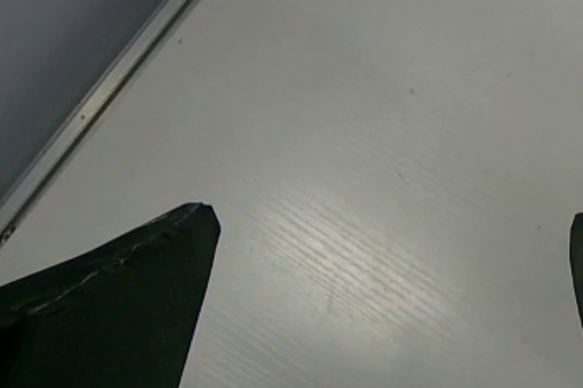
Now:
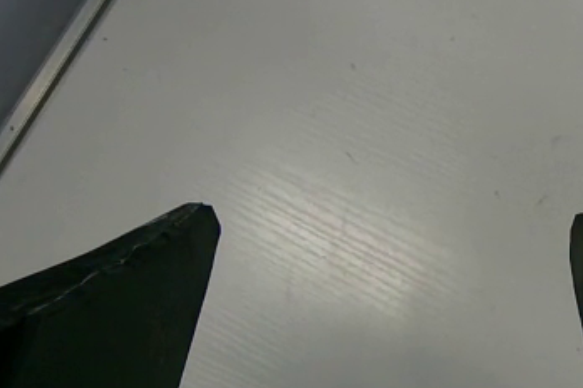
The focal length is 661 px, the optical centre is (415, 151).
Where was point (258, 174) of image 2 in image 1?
[311, 185]
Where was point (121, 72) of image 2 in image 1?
[191, 75]
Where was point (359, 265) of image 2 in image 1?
[400, 282]
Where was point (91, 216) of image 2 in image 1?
[148, 208]
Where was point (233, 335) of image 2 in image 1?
[272, 338]
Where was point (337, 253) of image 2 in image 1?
[380, 269]
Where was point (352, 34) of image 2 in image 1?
[413, 60]
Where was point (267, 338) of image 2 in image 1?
[304, 344]
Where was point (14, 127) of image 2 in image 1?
[85, 116]
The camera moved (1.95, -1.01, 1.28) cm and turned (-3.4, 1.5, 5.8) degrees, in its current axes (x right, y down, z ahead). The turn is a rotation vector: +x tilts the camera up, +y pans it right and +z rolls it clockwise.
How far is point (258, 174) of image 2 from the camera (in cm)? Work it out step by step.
Match in image 1: (311, 185)
Lens distortion: small
Without the rotation = (311, 185) rotated by (3.4, -1.5, -5.8) degrees = (295, 157)
Parallax in x = 295 − 258 = 37 px
Pixels from centre = 295 − 415 = -120 px
Depth = (focal length × move right − pixels from centre × move ahead) ÷ parallax = (661 × 1.95 − (-120) × 1.28) ÷ 37 = (1288.95 − (-153.6)) ÷ 37 = 1442.55 ÷ 37 = 39.0 cm
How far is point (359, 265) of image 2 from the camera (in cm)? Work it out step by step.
Match in image 1: (400, 282)
Lens distortion: small
Without the rotation = (400, 282) rotated by (3.4, -1.5, -5.8) degrees = (394, 244)
Parallax in x = 394 − 359 = 35 px
Pixels from centre = 394 − 415 = -21 px
Depth = (focal length × move right − pixels from centre × move ahead) ÷ parallax = (661 × 1.95 − (-21) × 1.28) ÷ 35 = (1288.95 − (-26.88)) ÷ 35 = 1315.83 ÷ 35 = 37.6 cm
